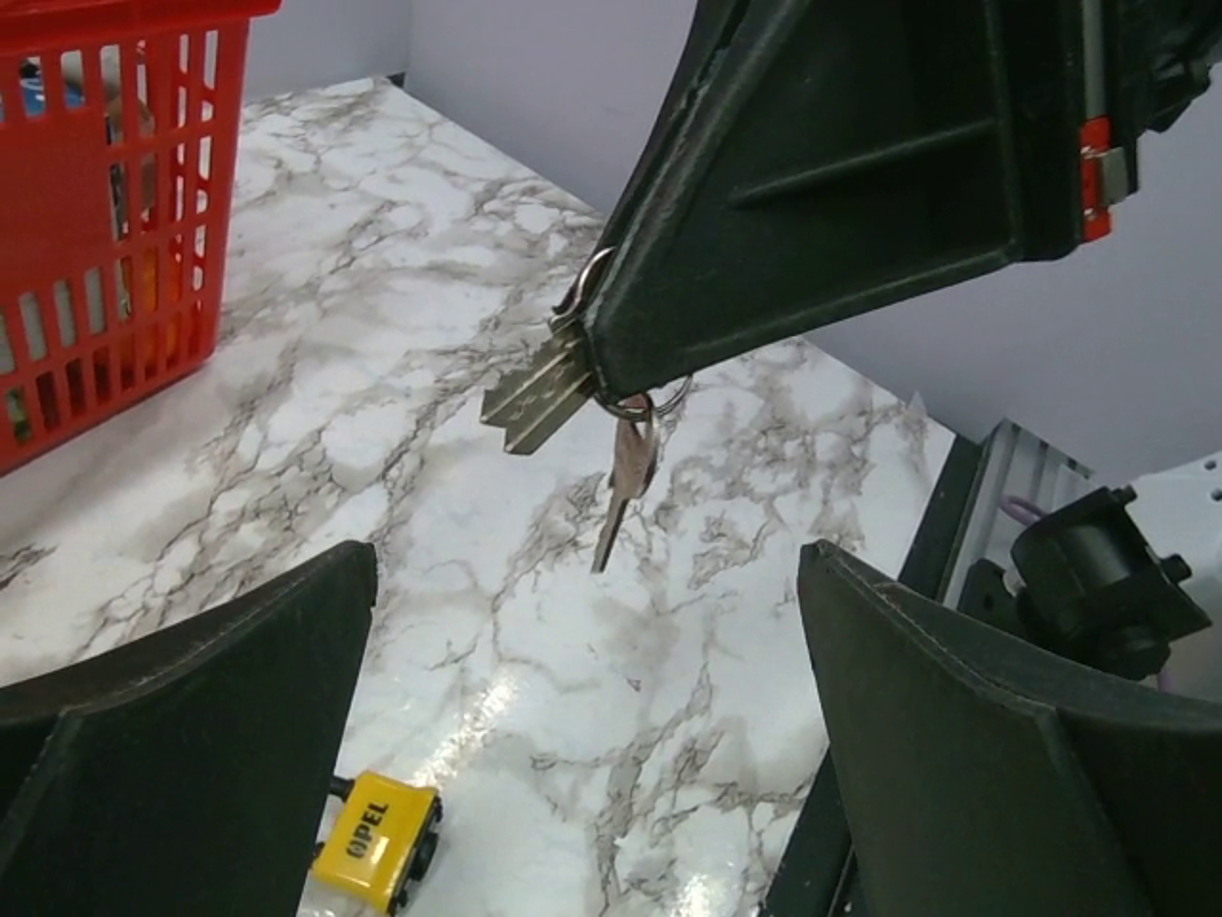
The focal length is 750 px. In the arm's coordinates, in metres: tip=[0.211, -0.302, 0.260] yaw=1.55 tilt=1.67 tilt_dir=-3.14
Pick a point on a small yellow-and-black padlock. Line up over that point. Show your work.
Small yellow-and-black padlock: pixel (373, 837)
Where the gripper would land: (584, 561)
Gap right in the image ≈ -0.031 m
Gap up in the image ≈ 0.016 m, ignoring height (the point only appears below the landing spot because of the viewpoint)
Image right, in the arm's axes = (cos(yaw), sin(yaw)) = (cos(1.55), sin(1.55)) = (0.021, 1.000)
Image up, in the arm's axes = (-sin(yaw), cos(yaw)) = (-1.000, 0.021)
Move = gap right × image right + gap up × image up = -0.031 × (0.021, 1.000) + 0.016 × (-1.000, 0.021) = (-0.017, -0.031) m
Target = tip + move = (0.211, -0.302) + (-0.017, -0.031) = (0.194, -0.333) m
Length of the move = √((-0.017)² + (-0.031)²) = 0.035 m
Lined up to begin with (within 0.02 m)? 0.035 ≥ 0.02, so no
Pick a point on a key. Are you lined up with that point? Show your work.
Key: pixel (535, 398)
Where the gripper would land: (584, 561)
Gap right in the image ≈ -0.019 m
Gap up in the image ≈ -0.004 m
Image right, in the arm's axes = (cos(yaw), sin(yaw)) = (cos(1.55), sin(1.55)) = (0.021, 1.000)
Image up, in the arm's axes = (-sin(yaw), cos(yaw)) = (-1.000, 0.021)
Move = gap right × image right + gap up × image up = -0.019 × (0.021, 1.000) + (-0.004) × (-1.000, 0.021) = (0.004, -0.019) m
Target = tip + move = (0.211, -0.302) + (0.004, -0.019) = (0.215, -0.321) m
Length of the move = √(0.004² + (-0.019)²) = 0.019 m
Lined up (within 0.02 m)? 0.019 < 0.02, so yes
